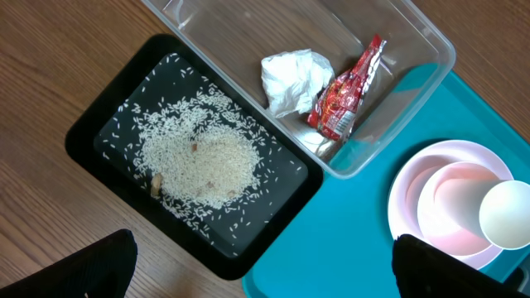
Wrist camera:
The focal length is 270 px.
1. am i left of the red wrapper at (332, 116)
yep
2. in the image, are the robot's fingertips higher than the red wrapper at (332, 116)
nope
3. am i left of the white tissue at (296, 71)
yep
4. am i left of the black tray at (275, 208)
yep
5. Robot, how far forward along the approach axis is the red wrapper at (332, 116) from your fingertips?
24.2 cm
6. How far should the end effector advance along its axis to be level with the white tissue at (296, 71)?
24.7 cm
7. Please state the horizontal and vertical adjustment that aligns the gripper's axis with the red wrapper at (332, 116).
8.0 cm right and 3.6 cm down
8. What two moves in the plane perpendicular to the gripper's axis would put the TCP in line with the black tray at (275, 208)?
1.2 cm right and 16.1 cm down
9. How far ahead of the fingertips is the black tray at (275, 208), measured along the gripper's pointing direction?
22.4 cm
